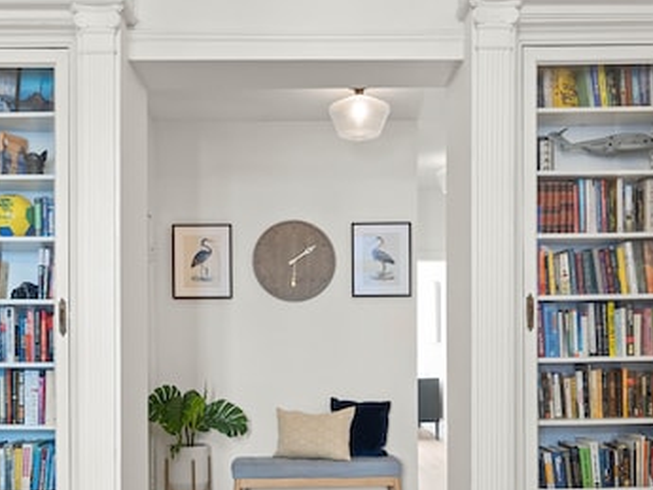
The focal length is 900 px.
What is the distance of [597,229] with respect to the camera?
149 inches

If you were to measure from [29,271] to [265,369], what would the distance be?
8.18ft

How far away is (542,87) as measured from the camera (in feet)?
12.5

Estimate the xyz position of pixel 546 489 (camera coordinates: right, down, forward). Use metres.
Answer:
(0.89, 0.99, 3.64)

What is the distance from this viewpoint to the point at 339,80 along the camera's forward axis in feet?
13.4

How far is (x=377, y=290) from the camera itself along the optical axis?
5997 millimetres

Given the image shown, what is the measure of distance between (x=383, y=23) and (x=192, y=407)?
283 cm

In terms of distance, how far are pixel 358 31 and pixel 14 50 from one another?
140 centimetres

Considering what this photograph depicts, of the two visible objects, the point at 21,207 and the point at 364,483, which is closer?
the point at 21,207

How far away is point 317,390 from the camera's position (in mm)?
5940

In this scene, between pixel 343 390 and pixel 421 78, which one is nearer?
pixel 421 78

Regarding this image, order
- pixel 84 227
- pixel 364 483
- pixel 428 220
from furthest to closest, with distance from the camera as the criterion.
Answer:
1. pixel 428 220
2. pixel 364 483
3. pixel 84 227

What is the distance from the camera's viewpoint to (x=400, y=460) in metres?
5.77

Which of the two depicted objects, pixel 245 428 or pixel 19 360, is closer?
pixel 19 360

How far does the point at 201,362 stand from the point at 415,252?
1.60 metres

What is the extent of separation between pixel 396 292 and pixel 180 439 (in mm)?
1707

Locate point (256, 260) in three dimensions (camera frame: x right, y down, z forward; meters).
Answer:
(-0.47, 0.10, 6.00)

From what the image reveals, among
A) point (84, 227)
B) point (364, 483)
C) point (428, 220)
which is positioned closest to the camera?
point (84, 227)

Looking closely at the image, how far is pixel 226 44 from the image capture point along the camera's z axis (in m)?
3.78

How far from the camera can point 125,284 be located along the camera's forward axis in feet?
12.0

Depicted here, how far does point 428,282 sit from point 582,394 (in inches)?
281

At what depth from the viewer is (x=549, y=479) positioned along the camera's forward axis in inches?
144

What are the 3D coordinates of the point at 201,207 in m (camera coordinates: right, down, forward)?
(-0.83, -0.25, 6.04)
